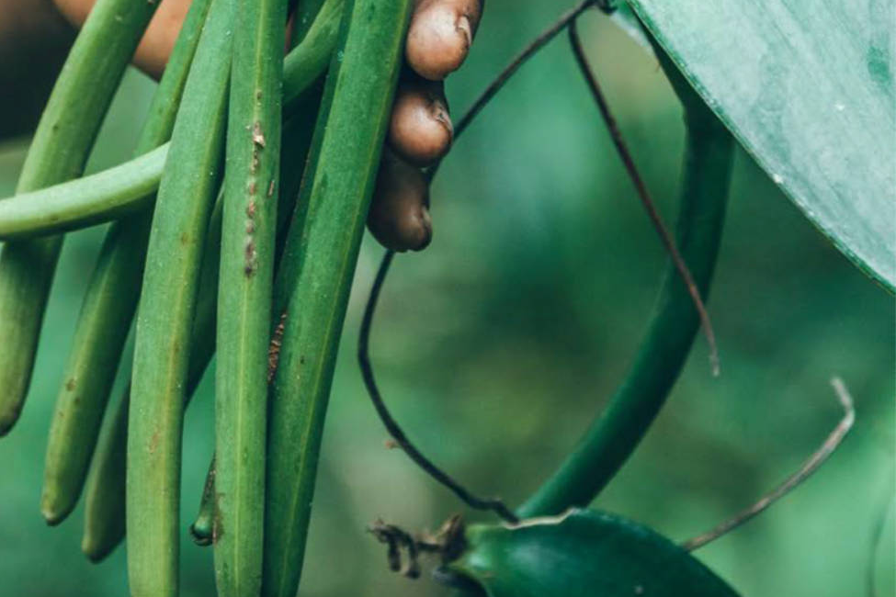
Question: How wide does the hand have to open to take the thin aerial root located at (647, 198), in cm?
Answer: 0.2 cm

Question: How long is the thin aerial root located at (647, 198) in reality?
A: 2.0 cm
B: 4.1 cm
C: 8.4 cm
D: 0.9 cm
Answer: C

